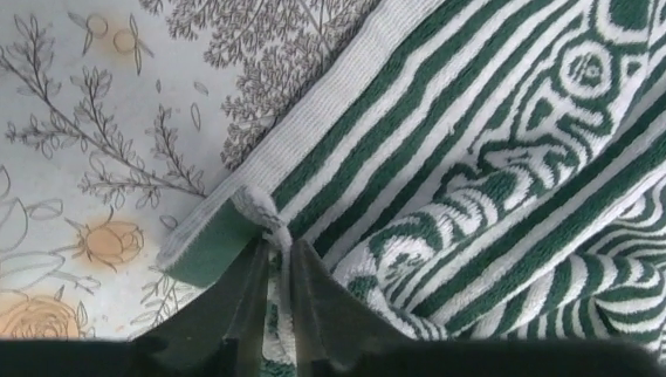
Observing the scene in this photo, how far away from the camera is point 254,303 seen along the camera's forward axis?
4.31 inches

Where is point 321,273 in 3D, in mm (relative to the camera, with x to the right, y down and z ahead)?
(-3, 20, 117)

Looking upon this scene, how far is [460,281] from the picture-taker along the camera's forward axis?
234 mm

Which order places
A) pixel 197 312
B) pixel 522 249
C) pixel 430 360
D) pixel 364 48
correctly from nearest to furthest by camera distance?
pixel 430 360 < pixel 197 312 < pixel 364 48 < pixel 522 249

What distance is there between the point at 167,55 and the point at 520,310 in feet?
0.663

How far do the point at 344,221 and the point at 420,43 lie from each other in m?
0.077

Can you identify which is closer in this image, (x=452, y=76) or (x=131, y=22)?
(x=131, y=22)

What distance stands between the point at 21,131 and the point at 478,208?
0.567 ft

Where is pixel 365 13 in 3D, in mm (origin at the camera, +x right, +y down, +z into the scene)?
(12, -65, 189)

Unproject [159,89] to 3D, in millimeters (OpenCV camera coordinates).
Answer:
(-56, -32, 159)

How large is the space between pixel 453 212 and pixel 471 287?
0.044 metres

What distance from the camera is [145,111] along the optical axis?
15.8 cm

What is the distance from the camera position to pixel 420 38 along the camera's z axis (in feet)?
0.661

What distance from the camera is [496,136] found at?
0.783 ft

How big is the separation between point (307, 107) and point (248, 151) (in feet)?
0.089

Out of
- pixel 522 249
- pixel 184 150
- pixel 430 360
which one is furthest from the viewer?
pixel 522 249

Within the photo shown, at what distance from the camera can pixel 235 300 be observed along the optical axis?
9.7 cm

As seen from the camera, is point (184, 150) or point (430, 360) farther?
point (184, 150)

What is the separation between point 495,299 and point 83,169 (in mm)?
183

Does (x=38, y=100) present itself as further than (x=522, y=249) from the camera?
No

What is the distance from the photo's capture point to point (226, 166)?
0.180 metres

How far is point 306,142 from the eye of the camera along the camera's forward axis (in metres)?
0.190

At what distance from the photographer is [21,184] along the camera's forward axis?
14.6 cm
